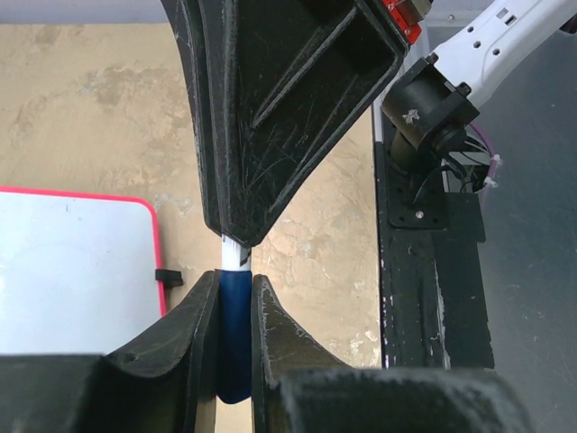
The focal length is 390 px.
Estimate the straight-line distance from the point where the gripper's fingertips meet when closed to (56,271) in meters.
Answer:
0.312

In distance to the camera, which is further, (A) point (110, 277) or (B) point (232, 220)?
(A) point (110, 277)

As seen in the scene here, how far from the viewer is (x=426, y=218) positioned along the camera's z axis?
0.485 metres

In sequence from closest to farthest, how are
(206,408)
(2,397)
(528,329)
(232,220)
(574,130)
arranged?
(2,397) < (206,408) < (232,220) < (528,329) < (574,130)

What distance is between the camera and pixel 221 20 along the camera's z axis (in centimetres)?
10.7

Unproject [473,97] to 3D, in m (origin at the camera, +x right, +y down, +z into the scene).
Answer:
(0.176, -0.113, 0.383)

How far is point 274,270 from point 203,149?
1.154 ft

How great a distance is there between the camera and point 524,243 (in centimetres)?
47.7

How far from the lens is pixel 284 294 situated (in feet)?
1.491

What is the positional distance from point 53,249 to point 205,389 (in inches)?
14.36

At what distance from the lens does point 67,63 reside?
0.617 m

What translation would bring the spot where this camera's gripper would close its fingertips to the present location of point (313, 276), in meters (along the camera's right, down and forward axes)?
(0.048, 0.046, 0.318)

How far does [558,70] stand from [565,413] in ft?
1.524

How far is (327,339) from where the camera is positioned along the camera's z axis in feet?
1.425

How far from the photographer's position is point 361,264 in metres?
0.472

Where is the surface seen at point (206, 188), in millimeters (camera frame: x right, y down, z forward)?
(-28, -9, 129)

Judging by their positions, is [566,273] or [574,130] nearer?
[566,273]

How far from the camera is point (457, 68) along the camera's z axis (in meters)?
0.384

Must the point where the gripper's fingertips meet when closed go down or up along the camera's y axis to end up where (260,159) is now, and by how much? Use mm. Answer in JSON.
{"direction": "up", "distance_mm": 43}

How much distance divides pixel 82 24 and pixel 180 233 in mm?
460

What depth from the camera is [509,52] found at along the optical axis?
0.366 meters

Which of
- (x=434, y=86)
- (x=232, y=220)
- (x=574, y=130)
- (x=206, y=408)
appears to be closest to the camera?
(x=206, y=408)

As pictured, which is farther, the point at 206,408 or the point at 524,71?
the point at 524,71

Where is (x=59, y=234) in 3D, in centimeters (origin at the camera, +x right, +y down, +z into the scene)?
(-24.2, 1.9, 38.9)

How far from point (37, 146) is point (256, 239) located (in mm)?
570

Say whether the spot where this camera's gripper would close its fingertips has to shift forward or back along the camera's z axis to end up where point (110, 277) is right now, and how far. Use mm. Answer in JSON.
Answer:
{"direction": "forward", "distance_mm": 252}

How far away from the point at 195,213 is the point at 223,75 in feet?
1.329
